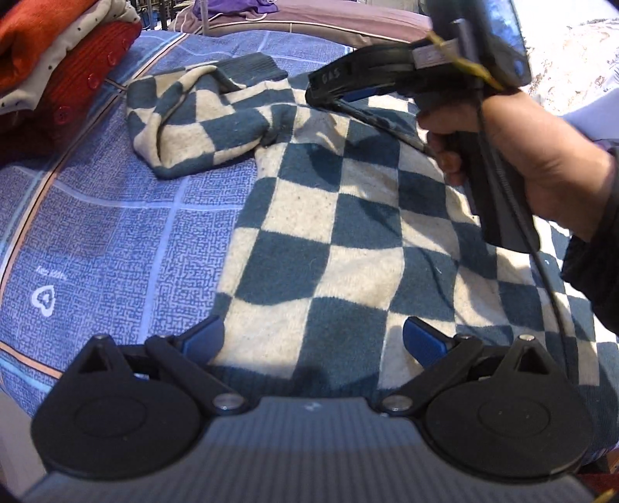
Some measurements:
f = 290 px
distance from the blue-and-cream checked sweater at pixel [348, 240] to the blue bedspread at pixel [97, 232] is roughly 19.5 centimeters
Of the blue bedspread at pixel [97, 232] and pixel [250, 154], the one nearer the lens is the blue bedspread at pixel [97, 232].
As far as I can tell, the blue-and-cream checked sweater at pixel [348, 240] is 18.5 centimeters from the camera.
Pixel [506, 317] lies at roughly 17.0 centimeters from the camera.
The photo places pixel [121, 296] at a depth of 15.7 centimeters.
Pixel [262, 316] has a depth from the camera of 15.4 centimeters.
Between pixel [472, 115] and pixel [94, 269], the one that lies farther from the camera is pixel [94, 269].
